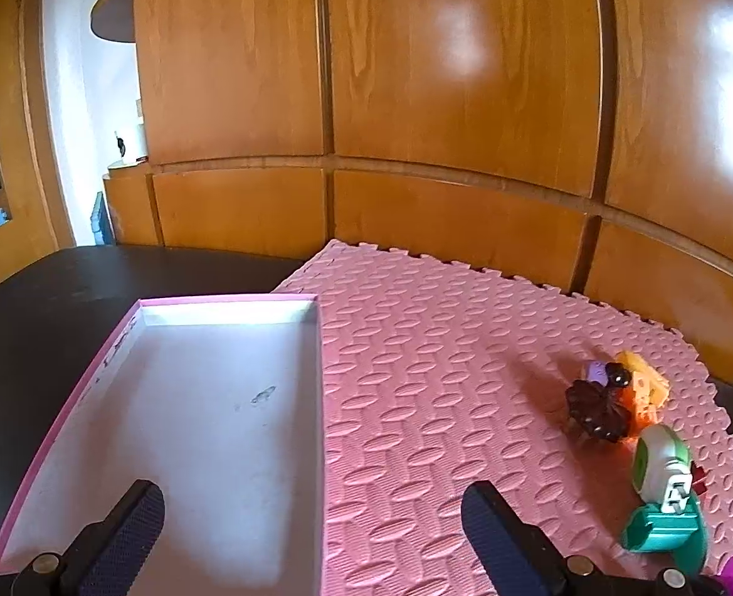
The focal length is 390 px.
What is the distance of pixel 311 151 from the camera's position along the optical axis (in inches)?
21.55

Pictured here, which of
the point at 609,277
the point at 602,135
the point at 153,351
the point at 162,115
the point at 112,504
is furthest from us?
the point at 162,115

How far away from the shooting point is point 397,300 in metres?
0.431

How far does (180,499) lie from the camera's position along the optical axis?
189mm

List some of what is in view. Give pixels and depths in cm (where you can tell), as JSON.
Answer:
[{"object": "pink foam mat", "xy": [446, 372], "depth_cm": 32.8}, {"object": "empty shallow pink box", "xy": [220, 435], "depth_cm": 23.8}, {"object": "green-and-white correction tape", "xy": [661, 460]}]

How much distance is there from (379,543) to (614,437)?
0.194 metres

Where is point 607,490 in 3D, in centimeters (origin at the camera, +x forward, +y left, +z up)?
(22.0, -18.7, -12.9)

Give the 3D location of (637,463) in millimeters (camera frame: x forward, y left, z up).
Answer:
(210, -202, -104)

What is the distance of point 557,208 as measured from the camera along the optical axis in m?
0.469

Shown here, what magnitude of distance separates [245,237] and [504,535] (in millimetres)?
649

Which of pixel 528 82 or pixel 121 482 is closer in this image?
pixel 121 482

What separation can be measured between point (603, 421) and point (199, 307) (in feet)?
1.219

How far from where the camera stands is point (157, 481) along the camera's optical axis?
0.646 feet

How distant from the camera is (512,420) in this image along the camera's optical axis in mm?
281

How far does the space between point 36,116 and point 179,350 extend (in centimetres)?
188.9

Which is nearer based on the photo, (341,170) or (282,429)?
(282,429)

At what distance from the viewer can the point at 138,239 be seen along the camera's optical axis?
743mm

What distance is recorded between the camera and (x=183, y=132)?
590mm
